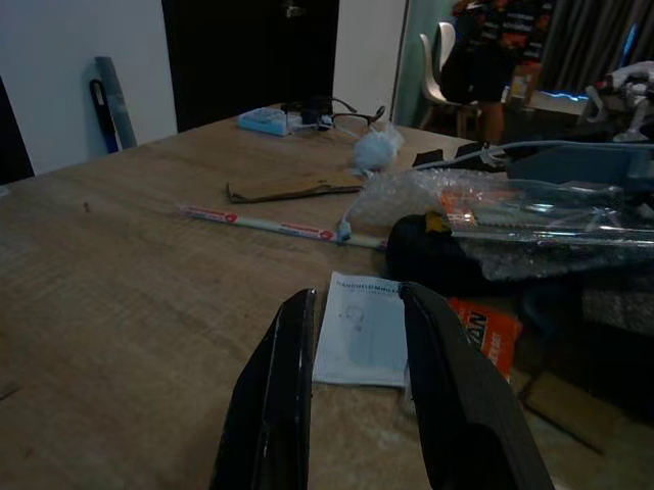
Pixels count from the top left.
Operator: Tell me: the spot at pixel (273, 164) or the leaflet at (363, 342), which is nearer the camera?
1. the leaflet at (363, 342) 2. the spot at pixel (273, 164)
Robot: 1.
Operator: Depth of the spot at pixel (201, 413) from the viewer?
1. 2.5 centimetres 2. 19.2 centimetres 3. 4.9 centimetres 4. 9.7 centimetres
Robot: 2.
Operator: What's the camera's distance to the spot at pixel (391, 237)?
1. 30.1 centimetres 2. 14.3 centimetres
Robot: 1.
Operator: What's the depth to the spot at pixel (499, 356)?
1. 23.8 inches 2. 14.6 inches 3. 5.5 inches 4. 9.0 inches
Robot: 4.
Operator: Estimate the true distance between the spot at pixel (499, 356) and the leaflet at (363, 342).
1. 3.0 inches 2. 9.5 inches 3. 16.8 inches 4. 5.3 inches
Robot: 1.
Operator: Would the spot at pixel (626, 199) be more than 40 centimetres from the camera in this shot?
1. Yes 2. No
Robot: 2.
